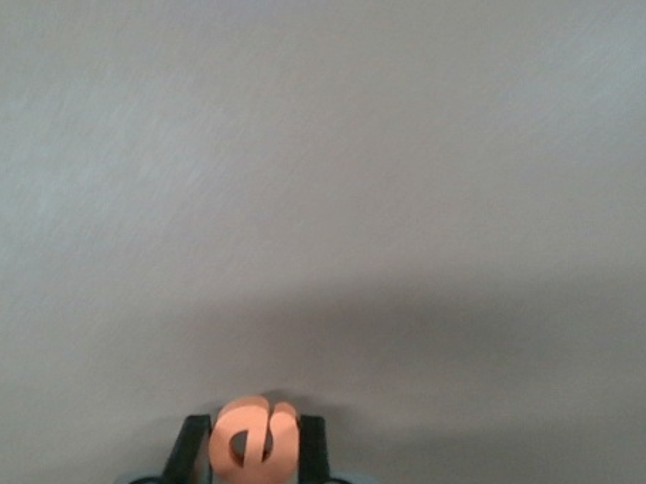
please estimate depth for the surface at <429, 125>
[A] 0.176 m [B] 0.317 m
[A]

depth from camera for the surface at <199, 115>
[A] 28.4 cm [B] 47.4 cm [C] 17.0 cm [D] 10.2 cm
[C]

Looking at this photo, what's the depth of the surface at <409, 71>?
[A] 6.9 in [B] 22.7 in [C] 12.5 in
[A]

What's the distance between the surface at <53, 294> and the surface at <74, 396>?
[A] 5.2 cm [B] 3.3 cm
[B]

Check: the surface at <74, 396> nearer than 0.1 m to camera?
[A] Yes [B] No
[B]

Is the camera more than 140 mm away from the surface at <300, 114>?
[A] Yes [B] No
[A]

